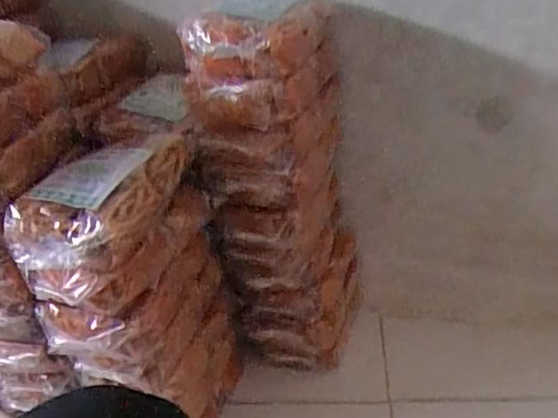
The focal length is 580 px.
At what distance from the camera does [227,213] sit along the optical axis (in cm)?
69.4

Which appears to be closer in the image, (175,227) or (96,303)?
(96,303)

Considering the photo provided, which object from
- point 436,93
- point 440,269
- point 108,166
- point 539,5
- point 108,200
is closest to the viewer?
point 108,200

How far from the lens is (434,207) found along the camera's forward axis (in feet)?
2.86

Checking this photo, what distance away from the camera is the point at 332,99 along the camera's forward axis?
76.1 centimetres

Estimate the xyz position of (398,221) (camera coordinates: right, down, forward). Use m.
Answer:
(0.186, 0.019, 0.892)

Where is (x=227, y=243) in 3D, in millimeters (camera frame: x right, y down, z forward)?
(-63, 43, 715)

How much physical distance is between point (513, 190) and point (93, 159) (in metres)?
0.57

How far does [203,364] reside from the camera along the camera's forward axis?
0.74 meters

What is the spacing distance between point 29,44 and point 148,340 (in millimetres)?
344

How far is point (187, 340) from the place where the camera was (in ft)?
2.33

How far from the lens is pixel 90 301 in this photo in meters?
0.59

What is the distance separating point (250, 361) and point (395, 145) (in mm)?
375

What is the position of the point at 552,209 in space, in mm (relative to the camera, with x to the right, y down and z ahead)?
(388, 1, 811)

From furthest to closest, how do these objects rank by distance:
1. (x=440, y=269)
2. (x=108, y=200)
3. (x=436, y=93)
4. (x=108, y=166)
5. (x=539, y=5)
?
(x=440, y=269) → (x=436, y=93) → (x=539, y=5) → (x=108, y=166) → (x=108, y=200)

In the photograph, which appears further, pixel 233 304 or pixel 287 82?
pixel 233 304

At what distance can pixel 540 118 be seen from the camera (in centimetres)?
75.4

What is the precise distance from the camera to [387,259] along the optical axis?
920 millimetres

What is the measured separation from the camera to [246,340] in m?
0.83

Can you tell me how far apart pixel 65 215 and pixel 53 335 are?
13.8 centimetres

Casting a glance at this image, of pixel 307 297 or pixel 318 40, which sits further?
pixel 307 297

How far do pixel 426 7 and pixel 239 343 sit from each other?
549 millimetres

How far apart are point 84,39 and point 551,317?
79.9 cm
